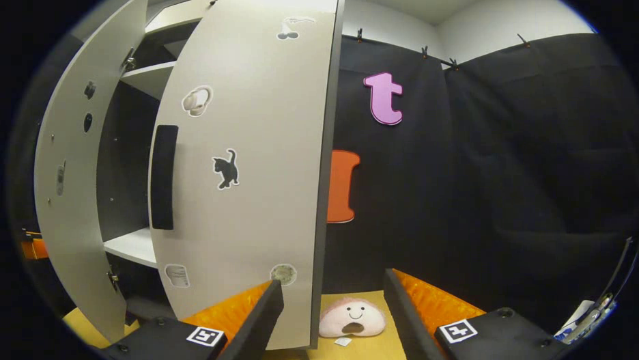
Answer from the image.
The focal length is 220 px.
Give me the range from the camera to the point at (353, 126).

88.3 cm.

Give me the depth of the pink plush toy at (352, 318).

Maybe 50.1 cm.

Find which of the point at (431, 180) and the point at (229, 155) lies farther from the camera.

The point at (431, 180), I'd say.

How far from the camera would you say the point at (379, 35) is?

Close to 104.2 cm.

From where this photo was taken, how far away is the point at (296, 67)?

32.3 cm from the camera.

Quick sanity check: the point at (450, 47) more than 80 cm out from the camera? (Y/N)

Y

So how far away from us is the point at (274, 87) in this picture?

It's about 31.0 cm away.

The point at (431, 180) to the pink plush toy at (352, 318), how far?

The distance is about 73.2 cm.

